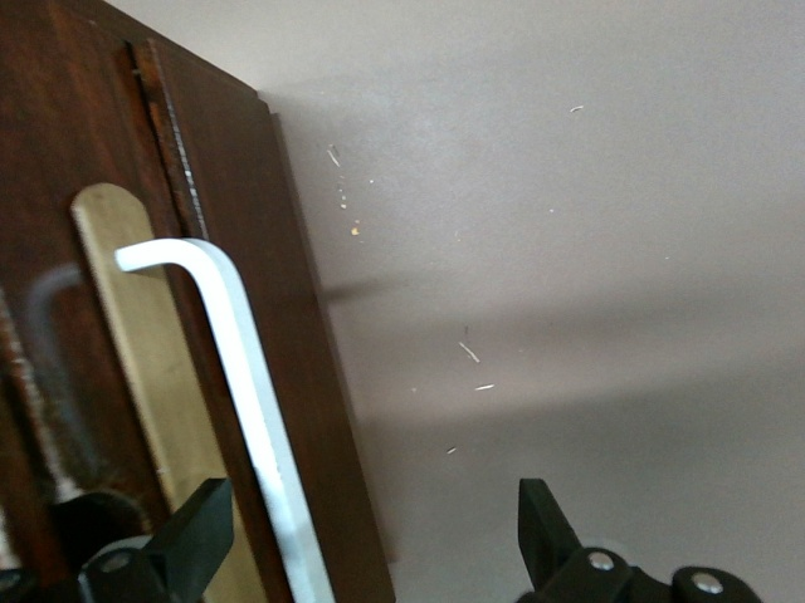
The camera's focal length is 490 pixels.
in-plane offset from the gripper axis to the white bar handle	Left: 5 cm / up: 7 cm.
